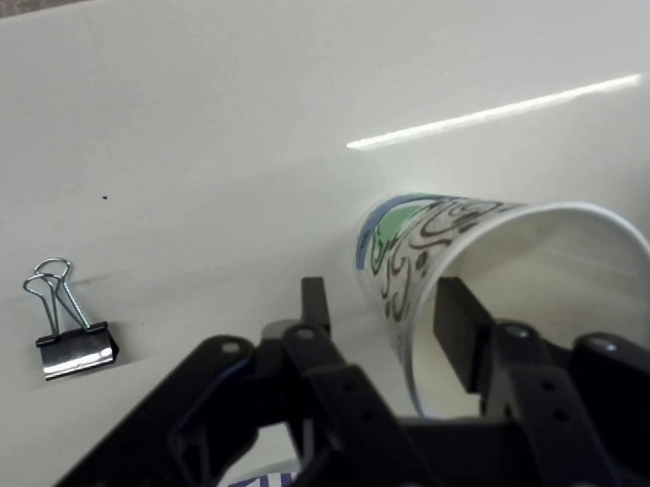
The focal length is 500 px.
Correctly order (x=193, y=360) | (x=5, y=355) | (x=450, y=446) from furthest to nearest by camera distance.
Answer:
(x=5, y=355), (x=193, y=360), (x=450, y=446)

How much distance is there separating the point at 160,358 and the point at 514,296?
0.564 ft

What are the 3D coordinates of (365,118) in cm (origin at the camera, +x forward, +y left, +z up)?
(24.4, -2.0, 6.1)

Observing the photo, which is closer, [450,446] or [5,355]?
[450,446]

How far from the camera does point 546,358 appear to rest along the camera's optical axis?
0.116m

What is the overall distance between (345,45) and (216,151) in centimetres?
7.8

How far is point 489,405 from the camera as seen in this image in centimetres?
12.3

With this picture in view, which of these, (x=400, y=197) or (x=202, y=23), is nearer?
(x=202, y=23)

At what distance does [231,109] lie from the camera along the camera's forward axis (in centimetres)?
23.0

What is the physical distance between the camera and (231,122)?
231 mm

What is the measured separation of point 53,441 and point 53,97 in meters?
0.174

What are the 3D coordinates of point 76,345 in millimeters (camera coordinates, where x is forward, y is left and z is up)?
(232, 120, -49)

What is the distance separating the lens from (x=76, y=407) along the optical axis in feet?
0.816

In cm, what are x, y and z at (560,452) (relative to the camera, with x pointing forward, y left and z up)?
(7.9, -3.7, -3.3)

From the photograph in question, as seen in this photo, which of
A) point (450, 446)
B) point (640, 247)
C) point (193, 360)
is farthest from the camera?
point (640, 247)

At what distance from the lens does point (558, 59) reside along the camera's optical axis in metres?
0.257

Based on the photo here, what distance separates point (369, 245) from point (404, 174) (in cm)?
4.7

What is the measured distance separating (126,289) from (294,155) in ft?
0.346

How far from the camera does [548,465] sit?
0.076 metres

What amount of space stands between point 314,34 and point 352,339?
157mm

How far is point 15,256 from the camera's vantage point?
22.5 cm

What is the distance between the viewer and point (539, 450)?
0.080 meters

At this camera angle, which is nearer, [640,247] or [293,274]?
[640,247]
